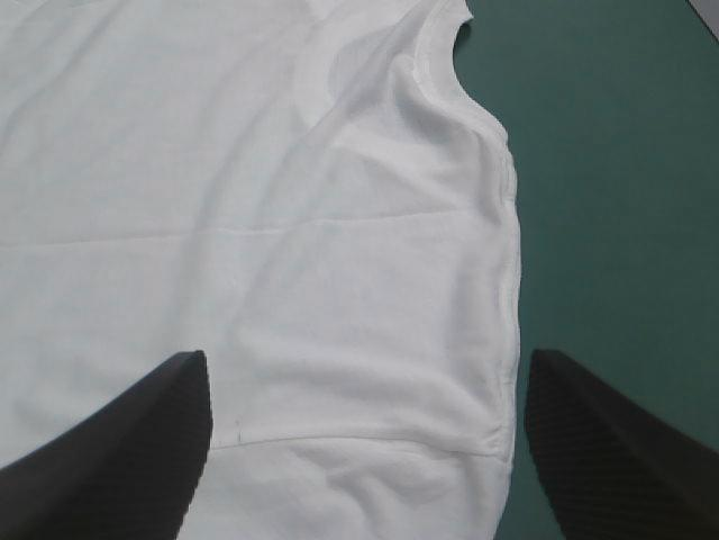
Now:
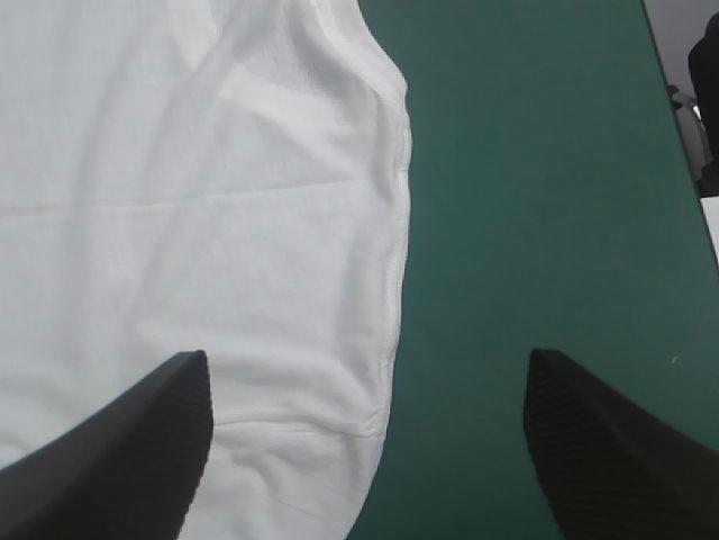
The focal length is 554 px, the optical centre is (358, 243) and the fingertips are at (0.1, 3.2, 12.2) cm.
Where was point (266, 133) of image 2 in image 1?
[373, 172]
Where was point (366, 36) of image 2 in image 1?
[466, 99]
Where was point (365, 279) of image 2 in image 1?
[476, 293]
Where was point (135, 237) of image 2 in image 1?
[245, 256]
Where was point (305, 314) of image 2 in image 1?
[411, 328]
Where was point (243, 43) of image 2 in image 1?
[354, 108]
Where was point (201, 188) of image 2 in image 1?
[310, 216]
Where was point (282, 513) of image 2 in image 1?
out of view
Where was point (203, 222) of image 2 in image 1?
[310, 244]
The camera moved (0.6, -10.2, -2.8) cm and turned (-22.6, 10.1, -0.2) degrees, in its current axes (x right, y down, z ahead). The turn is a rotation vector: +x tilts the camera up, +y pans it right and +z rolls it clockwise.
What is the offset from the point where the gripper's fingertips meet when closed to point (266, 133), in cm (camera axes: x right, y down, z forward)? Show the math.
Same point in image 1: (373, 172)
Lens distortion: small
With the camera's turn undone = (373, 172) rotated by (22.6, -10.1, 0.2) degrees = (269, -79)
Shift in y = -79 - 133 = -212 px
Pixels from centre = -79 - 243 = -322 px
Depth = (focal length * move down - pixels from centre * move ahead) / shift = (554 * (-10.2) - (-322) * (-2.8)) / (-212) = (-5650.8 - 901.6) / (-212) = -6552.4 / (-212) = 30.9 cm
Right of the camera = (x - centre x) * depth / focal length = (266 - 358) * 30.9 / 554 = -5.1 cm
Down from the camera = (y - centre y) * depth / focal length = (133 - 243) * 30.9 / 554 = -6.1 cm
From the fingertips = (right, down, depth) - fingertips = (-5.1, -6.1, 30.9) - (0.1, 3.2, 12.2) = (-5.2, -9.3, 18.7) cm
Is that point where the fingertips would close? no
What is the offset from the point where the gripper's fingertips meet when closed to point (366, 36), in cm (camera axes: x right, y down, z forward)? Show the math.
Same point in image 1: (466, 99)
Lens distortion: small
With the camera's turn undone = (466, 99) rotated by (22.6, -10.1, 0.2) degrees = (379, -170)
Shift in y = -170 - 36 = -206 px
Pixels from centre = -170 - 243 = -413 px
Depth = (focal length * move down - pixels from centre * move ahead) / shift = (554 * (-10.2) - (-413) * (-2.8)) / (-206) = (-5650.8 - 1156.4) / (-206) = -6807.2 / (-206) = 33.0 cm
Right of the camera = (x - centre x) * depth / focal length = (366 - 358) * 33.0 / 554 = 0.5 cm
Down from the camera = (y - centre y) * depth / focal length = (36 - 243) * 33.0 / 554 = -12.3 cm
From the fingertips = (right, down, depth) - fingertips = (0.5, -12.3, 33.0) - (0.1, 3.2, 12.2) = (0.4, -15.5, 20.8) cm
Is that point where the fingertips would close? no
